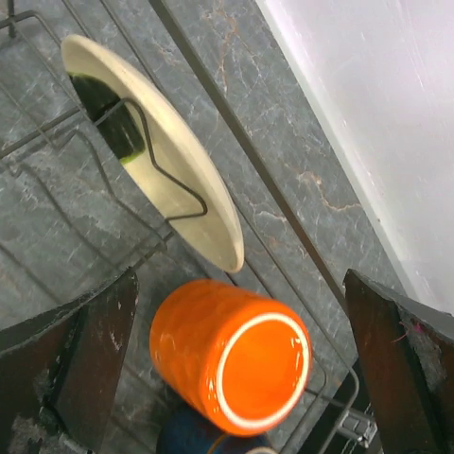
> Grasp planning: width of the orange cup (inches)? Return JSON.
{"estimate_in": 3.1}
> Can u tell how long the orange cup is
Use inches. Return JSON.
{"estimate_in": 4.4}
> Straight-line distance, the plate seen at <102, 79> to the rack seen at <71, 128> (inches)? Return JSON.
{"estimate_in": 3.1}
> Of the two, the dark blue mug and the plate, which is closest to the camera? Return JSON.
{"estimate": "plate"}
